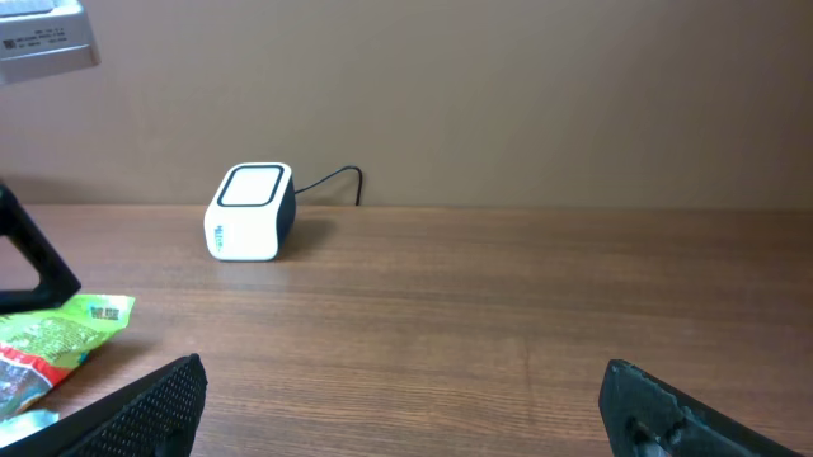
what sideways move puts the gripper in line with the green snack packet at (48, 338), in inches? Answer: 11.4 inches to the left
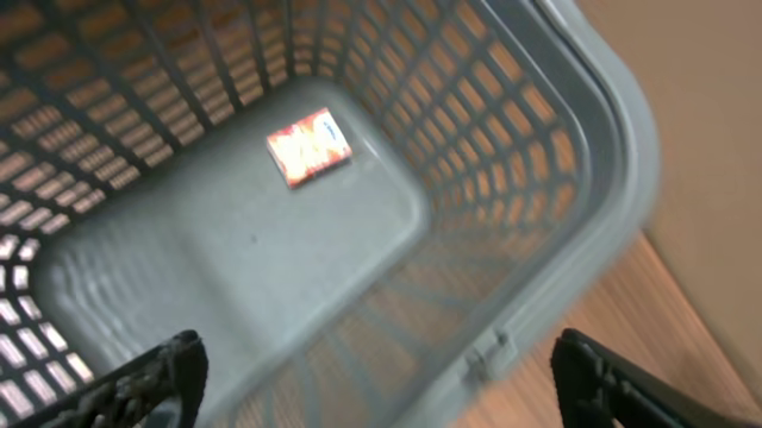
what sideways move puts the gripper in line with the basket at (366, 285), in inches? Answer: 0.7 inches to the left
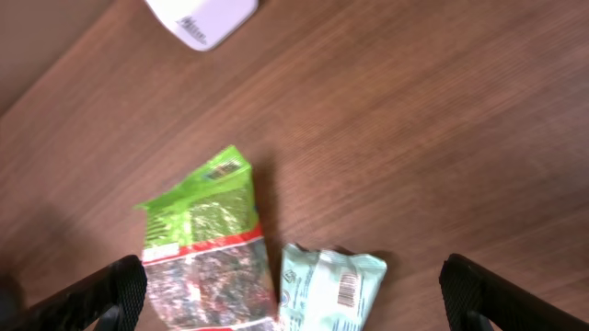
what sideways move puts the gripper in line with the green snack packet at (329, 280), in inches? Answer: 1.1 inches to the right
